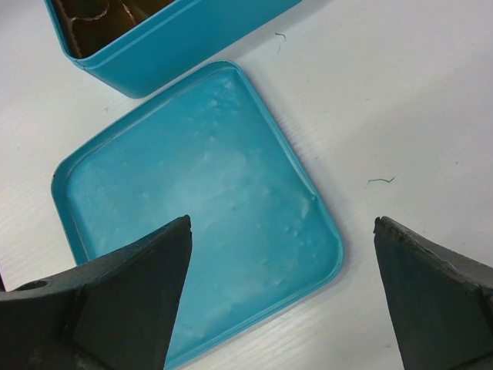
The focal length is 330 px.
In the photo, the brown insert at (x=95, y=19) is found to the left of the gripper.
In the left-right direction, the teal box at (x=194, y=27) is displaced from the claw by 2.4 in left.
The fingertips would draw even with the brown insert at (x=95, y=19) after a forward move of 6.7 in.
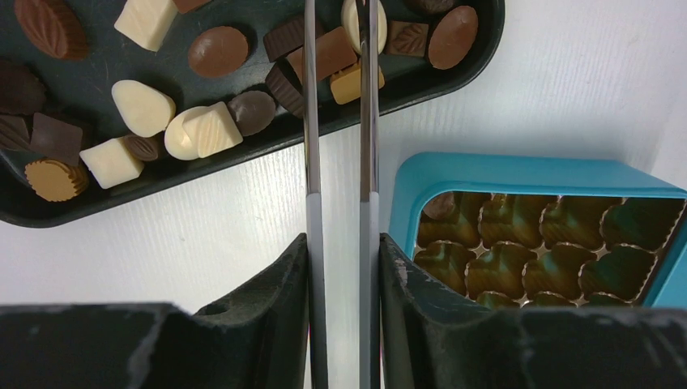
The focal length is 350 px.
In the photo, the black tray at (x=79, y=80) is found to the left of the gripper.
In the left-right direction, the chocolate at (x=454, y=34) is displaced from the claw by 2.5 in right.
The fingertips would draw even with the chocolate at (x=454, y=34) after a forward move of 4.6 in.
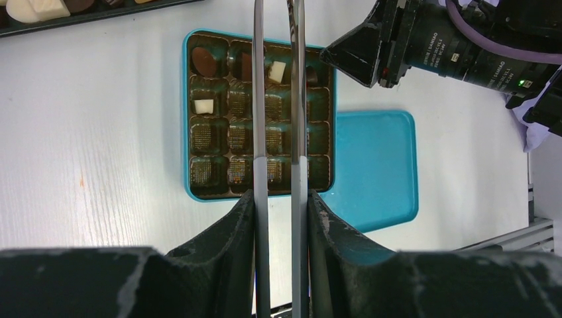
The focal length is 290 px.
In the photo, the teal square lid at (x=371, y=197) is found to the right of the gripper.
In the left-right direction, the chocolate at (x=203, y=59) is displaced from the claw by 3.4 in left.
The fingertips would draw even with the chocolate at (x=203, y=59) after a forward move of 8.0 in.
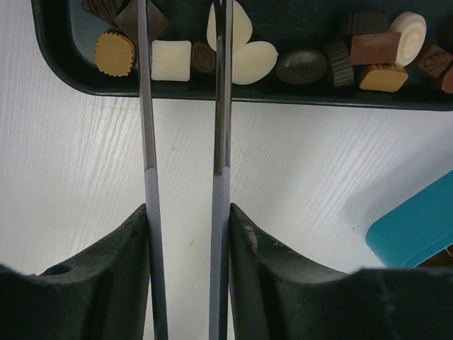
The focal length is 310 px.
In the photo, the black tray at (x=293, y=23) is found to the right of the gripper.
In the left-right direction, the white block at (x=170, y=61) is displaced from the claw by 0.5 in left.
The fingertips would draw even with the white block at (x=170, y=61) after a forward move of 4.5 in.
